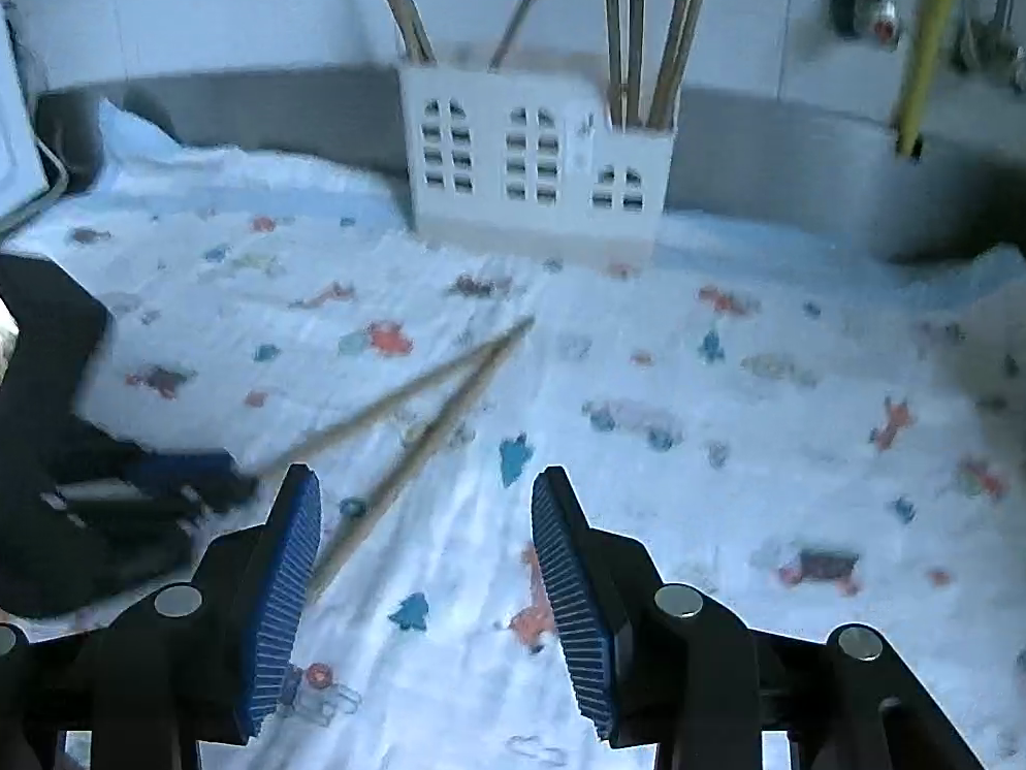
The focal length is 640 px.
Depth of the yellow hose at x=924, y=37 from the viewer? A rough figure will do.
About 35 cm.

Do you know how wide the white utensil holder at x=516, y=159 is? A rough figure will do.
About 19 cm, judging by the image.

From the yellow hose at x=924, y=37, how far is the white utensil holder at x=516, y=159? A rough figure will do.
About 36 cm apart.

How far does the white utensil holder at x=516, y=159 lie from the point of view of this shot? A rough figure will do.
It's about 42 cm away.

